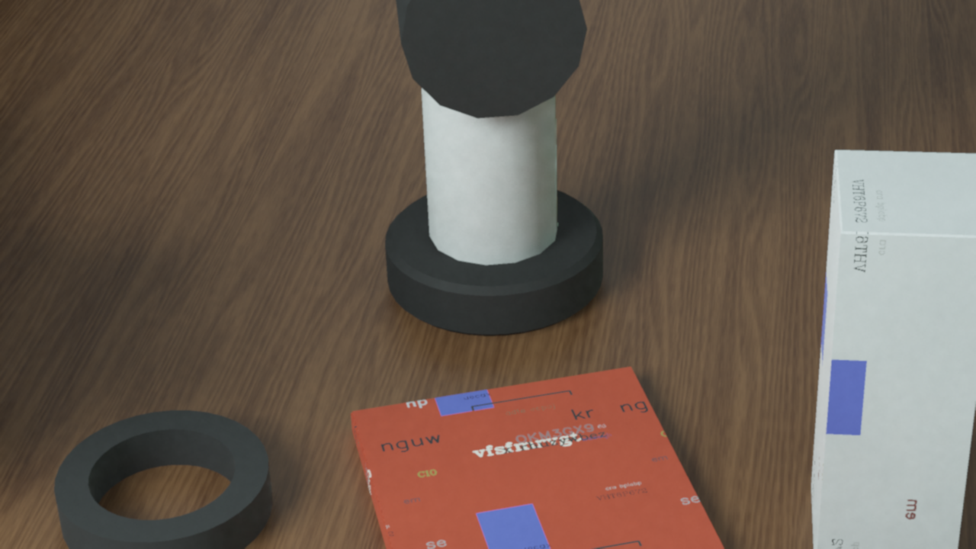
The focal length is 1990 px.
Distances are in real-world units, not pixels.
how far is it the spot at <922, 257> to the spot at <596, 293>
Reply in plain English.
Roughly 350mm in a straight line.

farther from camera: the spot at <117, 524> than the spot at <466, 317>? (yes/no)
no

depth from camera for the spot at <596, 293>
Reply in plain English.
About 1203mm.

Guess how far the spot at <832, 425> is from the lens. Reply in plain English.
930mm or so.

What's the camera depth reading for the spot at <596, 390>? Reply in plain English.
The depth is 1103mm.

